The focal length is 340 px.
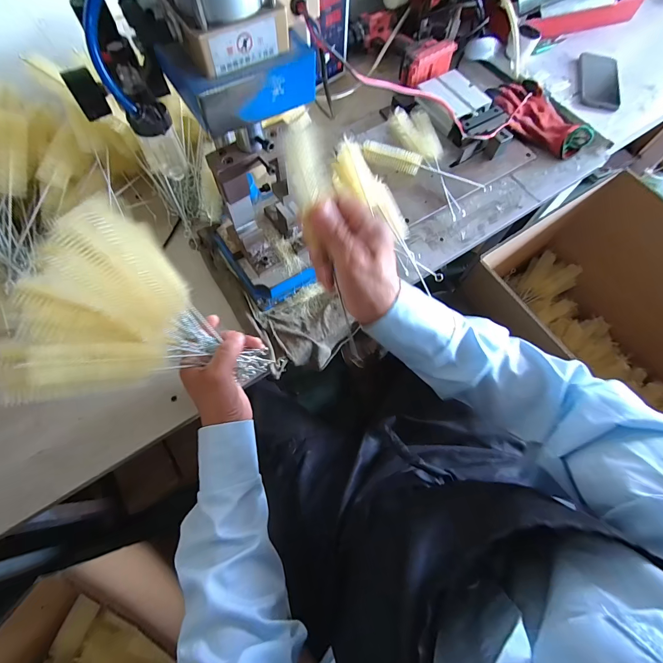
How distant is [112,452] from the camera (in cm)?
44.7

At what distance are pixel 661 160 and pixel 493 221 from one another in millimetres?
1576

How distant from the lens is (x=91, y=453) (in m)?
0.445

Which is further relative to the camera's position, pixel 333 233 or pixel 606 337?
pixel 606 337

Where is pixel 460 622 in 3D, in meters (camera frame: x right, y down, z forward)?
(0.091, 0.206, 0.244)

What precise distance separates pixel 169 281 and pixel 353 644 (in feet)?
1.304

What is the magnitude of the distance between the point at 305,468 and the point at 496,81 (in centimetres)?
90.2

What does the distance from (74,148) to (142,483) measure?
25.17 inches

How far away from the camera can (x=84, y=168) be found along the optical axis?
1.706ft

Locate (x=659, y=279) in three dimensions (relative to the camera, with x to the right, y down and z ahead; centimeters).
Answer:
(74.5, -12.0, 77.5)

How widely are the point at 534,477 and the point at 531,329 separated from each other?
30.0 cm

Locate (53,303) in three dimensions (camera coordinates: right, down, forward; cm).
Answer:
(-25.7, -2.6, 31.4)

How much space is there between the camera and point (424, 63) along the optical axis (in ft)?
2.132

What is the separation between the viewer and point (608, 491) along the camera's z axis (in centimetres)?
26.1

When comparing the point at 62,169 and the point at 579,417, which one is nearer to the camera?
the point at 579,417

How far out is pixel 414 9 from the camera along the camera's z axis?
0.725m

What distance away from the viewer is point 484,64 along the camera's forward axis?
2.454 ft

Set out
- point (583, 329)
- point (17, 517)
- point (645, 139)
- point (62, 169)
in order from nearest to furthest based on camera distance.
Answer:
point (17, 517), point (62, 169), point (583, 329), point (645, 139)

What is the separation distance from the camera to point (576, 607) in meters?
0.185

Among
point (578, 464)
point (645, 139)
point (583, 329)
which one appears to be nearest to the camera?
point (578, 464)

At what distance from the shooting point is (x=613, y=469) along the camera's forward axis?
0.262 metres

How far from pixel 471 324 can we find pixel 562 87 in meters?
0.712

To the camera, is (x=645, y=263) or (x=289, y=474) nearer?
(x=289, y=474)
